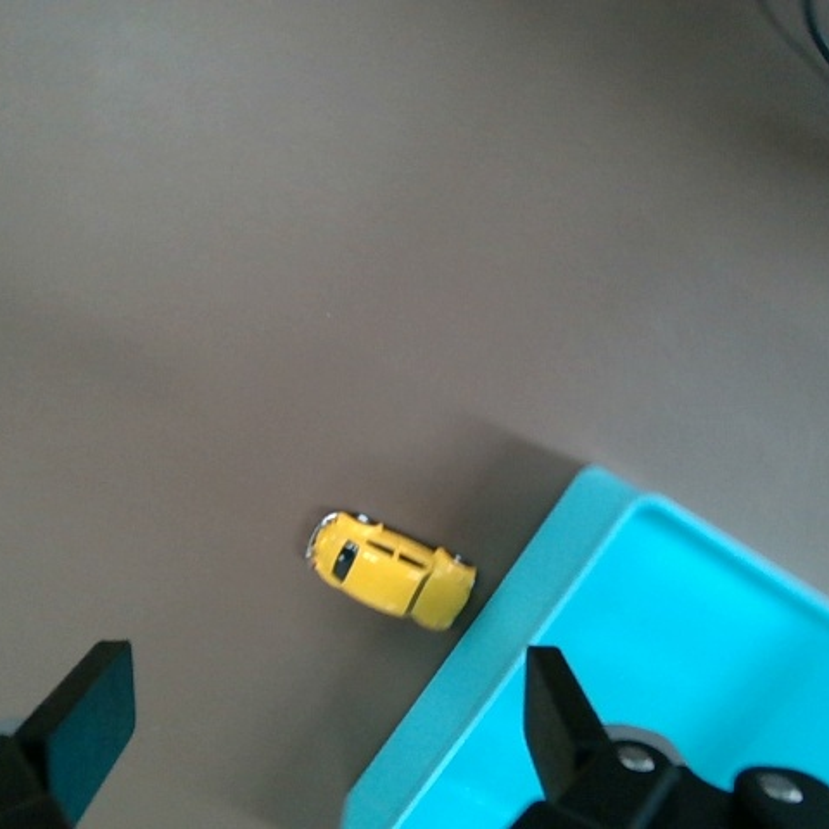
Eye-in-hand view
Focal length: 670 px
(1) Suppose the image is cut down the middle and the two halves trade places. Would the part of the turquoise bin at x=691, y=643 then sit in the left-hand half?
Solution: Yes.
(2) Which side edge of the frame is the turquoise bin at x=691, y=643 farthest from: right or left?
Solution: Left.
